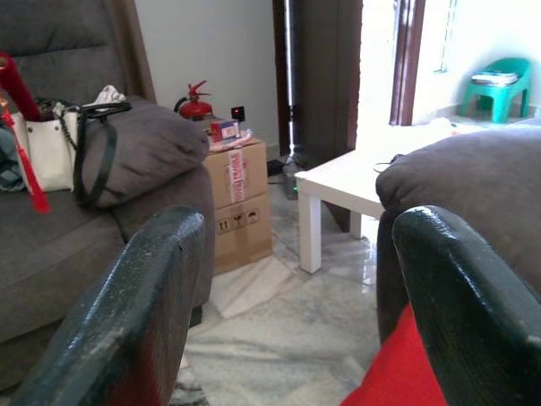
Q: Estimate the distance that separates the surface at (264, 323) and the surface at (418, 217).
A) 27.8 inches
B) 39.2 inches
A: B) 39.2 inches
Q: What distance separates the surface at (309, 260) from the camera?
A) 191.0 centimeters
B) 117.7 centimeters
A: B) 117.7 centimeters
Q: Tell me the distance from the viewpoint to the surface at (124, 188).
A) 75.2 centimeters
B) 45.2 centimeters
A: A) 75.2 centimeters
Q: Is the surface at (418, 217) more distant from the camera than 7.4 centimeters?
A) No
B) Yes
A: B) Yes
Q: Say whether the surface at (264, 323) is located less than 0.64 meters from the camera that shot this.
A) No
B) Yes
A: A) No
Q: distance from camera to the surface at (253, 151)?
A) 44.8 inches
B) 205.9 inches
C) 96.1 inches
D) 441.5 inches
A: A) 44.8 inches
